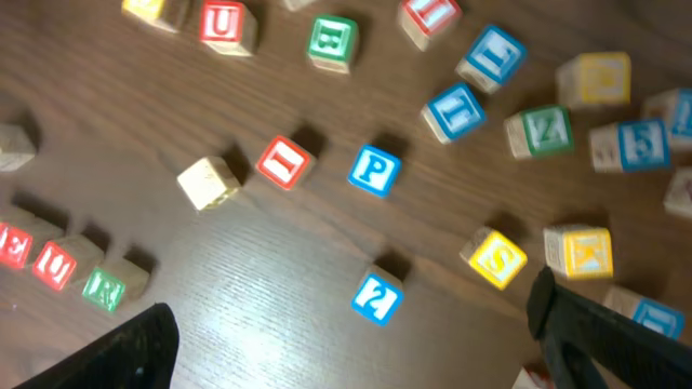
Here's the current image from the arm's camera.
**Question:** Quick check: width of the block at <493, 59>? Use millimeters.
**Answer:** 34mm.

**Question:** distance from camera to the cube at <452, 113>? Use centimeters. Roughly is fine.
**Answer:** 24cm.

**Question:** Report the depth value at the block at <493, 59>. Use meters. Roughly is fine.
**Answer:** 0.24m.

